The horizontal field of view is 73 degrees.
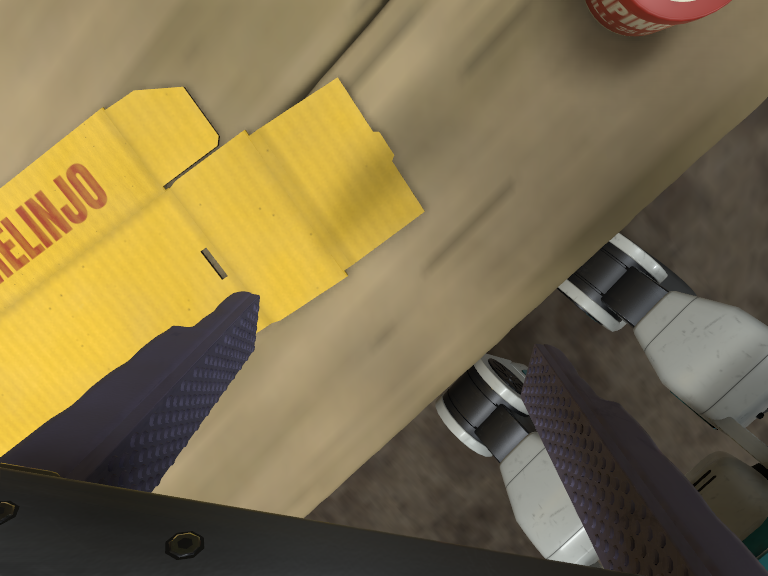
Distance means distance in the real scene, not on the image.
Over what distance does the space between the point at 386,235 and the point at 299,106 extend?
90 mm

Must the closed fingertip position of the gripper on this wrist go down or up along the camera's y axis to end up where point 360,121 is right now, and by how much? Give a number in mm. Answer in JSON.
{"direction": "up", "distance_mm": 120}

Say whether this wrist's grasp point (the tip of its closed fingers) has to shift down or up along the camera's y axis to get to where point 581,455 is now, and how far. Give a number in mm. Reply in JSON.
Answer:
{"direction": "down", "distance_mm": 24}

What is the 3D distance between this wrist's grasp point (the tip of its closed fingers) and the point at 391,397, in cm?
15.1

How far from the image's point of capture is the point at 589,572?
0.074 m

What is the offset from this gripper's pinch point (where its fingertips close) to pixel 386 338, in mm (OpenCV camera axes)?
(-2, 10, 132)

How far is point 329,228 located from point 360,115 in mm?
69

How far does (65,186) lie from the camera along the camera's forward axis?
12.38 inches

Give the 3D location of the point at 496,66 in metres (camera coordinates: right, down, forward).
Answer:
(0.064, -0.126, 0.295)

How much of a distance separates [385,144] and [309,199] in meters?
0.056

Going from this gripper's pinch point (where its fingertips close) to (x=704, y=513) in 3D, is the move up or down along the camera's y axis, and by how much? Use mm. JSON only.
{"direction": "down", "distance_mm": 25}

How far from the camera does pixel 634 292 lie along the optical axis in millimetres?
676

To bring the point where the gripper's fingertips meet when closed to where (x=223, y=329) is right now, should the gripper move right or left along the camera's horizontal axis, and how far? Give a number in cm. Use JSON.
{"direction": "left", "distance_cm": 5.4}

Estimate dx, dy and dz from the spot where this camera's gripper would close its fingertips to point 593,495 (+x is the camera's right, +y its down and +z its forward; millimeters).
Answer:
(51, 31, -72)

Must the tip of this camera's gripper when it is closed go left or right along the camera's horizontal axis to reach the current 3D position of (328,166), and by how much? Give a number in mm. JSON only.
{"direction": "left", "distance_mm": 37}

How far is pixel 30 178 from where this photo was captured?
1.029 feet

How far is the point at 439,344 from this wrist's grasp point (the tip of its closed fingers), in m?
0.137

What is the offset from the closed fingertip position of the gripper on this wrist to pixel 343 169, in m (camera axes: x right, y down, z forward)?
(-0.028, -0.094, 0.101)

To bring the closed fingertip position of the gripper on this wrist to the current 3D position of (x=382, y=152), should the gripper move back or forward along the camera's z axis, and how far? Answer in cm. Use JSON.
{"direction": "forward", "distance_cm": 9.8}

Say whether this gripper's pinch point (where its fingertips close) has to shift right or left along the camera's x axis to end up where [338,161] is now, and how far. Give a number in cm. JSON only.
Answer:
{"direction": "left", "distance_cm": 3.0}
